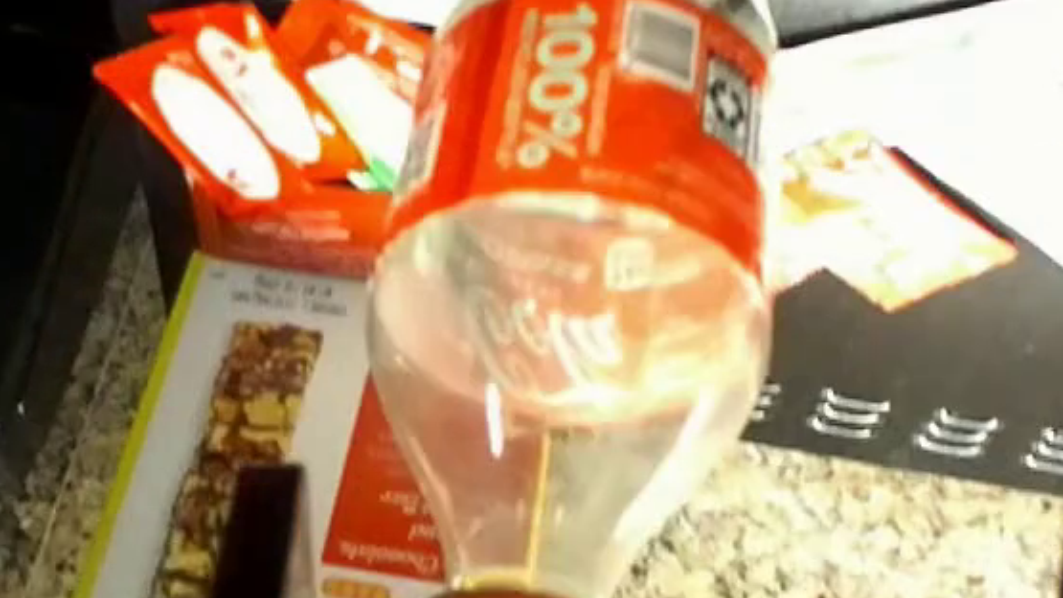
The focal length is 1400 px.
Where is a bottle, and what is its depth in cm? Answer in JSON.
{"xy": [571, 305], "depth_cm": 22.2}
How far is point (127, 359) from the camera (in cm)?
65.0
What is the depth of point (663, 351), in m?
0.221
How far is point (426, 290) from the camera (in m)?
0.231
